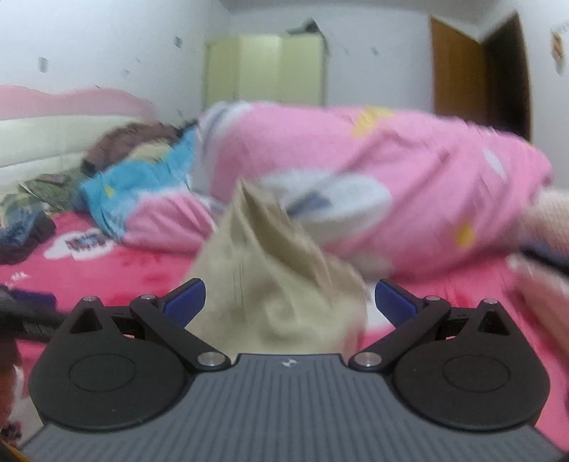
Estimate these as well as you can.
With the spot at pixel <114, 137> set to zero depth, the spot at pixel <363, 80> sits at 1.32 metres.
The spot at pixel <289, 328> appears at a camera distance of 0.22 metres.
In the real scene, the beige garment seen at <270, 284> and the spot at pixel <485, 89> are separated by 3.19 metres, point to point.
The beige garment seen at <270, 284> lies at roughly 0.23 metres from the camera.
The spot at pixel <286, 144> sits 0.42 metres from the camera.
